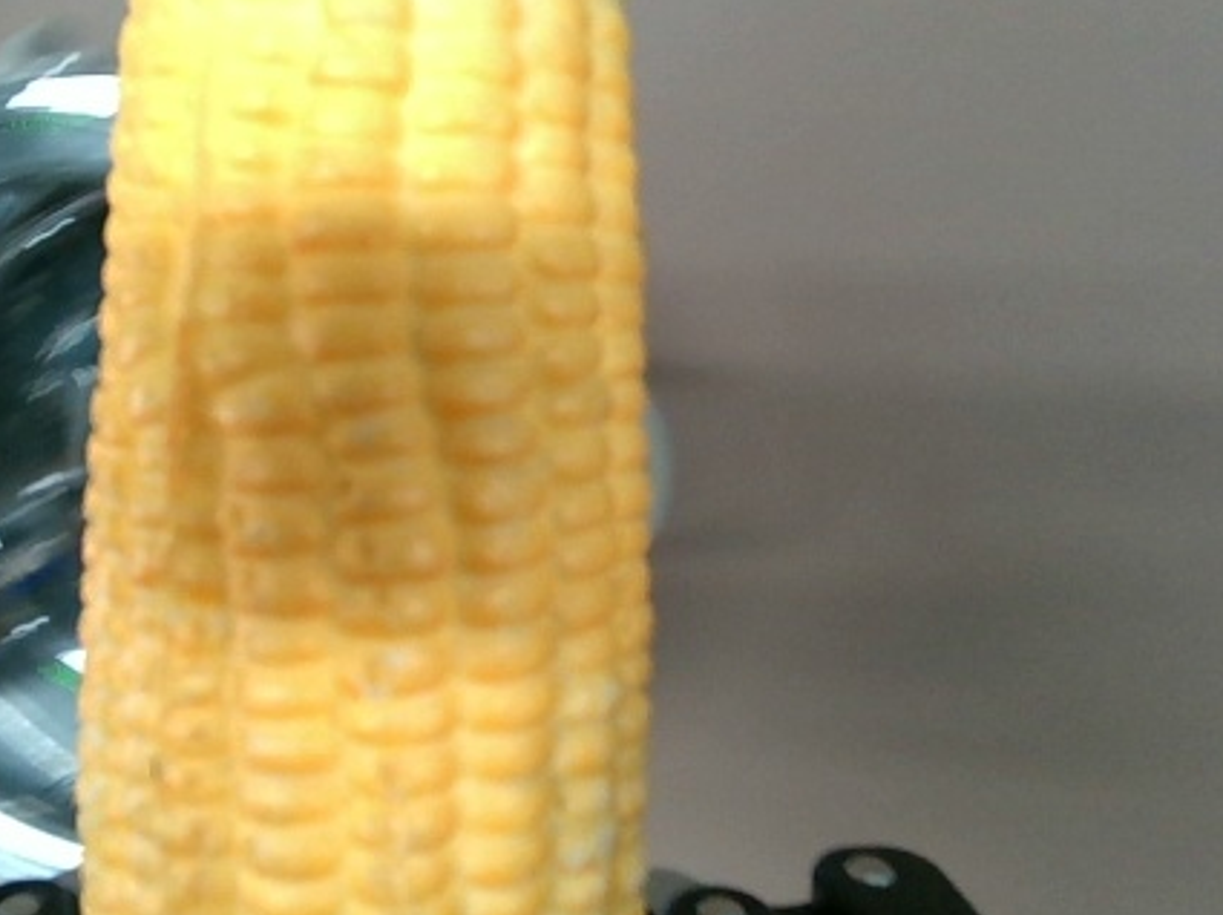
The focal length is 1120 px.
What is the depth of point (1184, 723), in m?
0.399
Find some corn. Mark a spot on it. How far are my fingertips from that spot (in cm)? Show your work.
Where the fingertips would meet: pixel (400, 806), depth ~ 16.4 cm
Corn: pixel (361, 792), depth ~ 9.4 cm
Forward = object depth - fingertip depth = 9.4 - 16.4 = -7.0 cm
Right of the fingertips ~ 0.1 cm
Down from the fingertips ~ -2.7 cm
Distance = sqrt(forward**2 + right**2 + down**2) = sqrt((-7.0)**2 + 0.1**2 + (-2.7)**2) = 7.5 cm
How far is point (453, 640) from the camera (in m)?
0.094
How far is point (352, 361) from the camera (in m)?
0.092
